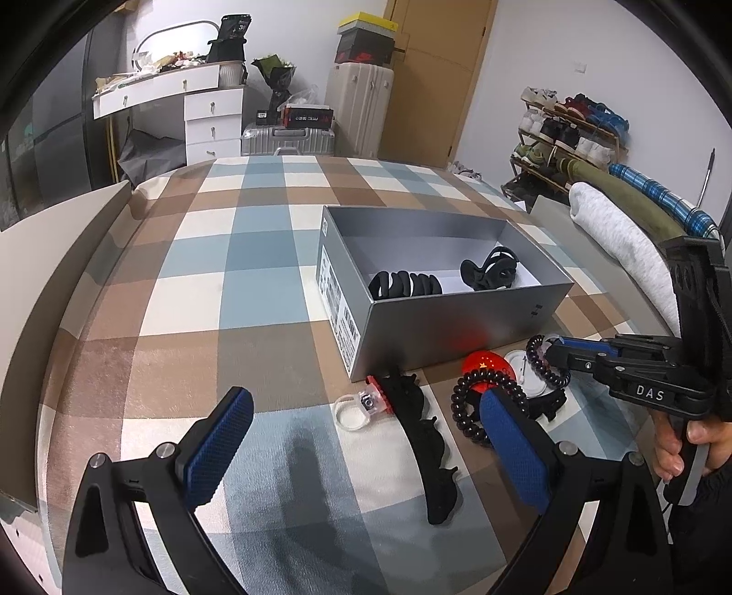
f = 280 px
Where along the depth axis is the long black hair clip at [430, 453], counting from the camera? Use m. 0.129 meters
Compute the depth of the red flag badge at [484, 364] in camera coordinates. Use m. 0.182 meters
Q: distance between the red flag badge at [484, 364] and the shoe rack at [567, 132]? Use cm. 152.9 centimeters
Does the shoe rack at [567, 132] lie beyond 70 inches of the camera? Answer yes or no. No
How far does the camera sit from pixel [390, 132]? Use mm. 1889 millimeters
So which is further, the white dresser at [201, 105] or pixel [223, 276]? The white dresser at [201, 105]
